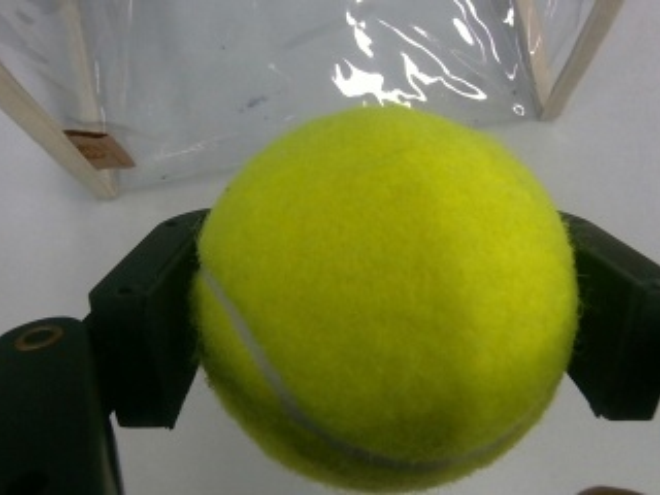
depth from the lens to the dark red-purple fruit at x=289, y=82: I don't see a dark red-purple fruit.
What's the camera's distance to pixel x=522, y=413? Close to 6.8 cm.
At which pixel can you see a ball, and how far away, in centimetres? x=386, y=300, 6.5 cm
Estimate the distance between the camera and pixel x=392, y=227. Maybe 6.8 cm.
